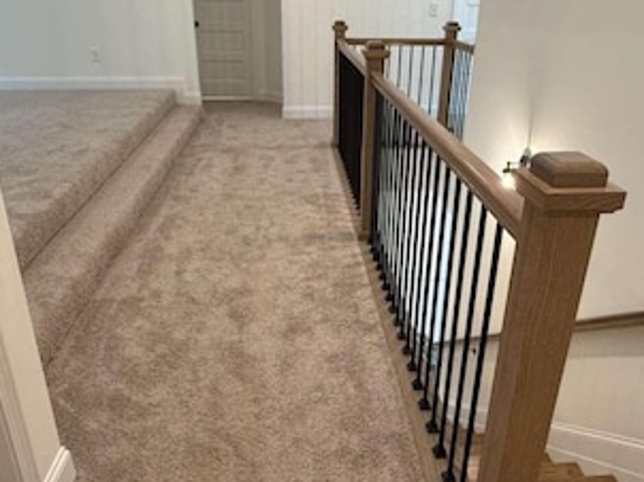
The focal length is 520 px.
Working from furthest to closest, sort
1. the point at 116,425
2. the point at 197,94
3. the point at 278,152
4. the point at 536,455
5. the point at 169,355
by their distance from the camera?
the point at 197,94 → the point at 278,152 → the point at 169,355 → the point at 116,425 → the point at 536,455

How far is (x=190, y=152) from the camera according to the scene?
14.5ft

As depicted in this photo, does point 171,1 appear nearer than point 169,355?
No

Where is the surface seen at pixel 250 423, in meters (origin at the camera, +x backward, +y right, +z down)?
(-1.62, -0.22, 0.56)

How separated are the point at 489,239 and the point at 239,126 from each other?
277 centimetres

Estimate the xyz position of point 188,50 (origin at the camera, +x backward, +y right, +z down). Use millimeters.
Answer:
(-5156, -1321, -1900)

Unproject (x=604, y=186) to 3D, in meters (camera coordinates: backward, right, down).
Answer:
(-0.76, 0.42, -0.08)

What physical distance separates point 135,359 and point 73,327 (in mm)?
343

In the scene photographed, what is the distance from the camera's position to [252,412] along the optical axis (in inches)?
65.5

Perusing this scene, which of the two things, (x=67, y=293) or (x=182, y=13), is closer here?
(x=67, y=293)

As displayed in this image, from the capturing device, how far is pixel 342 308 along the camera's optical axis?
7.32 ft

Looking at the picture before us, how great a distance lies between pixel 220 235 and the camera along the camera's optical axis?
2.92 metres

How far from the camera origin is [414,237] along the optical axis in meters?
2.02

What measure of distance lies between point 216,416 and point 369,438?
48cm

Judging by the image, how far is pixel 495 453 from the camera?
97 cm

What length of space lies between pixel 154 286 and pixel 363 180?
1.22 metres

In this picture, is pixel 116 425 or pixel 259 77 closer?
pixel 116 425

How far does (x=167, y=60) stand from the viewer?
16.9 ft

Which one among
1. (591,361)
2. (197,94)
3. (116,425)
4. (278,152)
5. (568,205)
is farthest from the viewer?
(197,94)

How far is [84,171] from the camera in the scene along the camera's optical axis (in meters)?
2.86

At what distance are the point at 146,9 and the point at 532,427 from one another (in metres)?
5.17

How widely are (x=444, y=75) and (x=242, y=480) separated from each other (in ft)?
14.5

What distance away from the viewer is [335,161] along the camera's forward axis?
13.9 feet
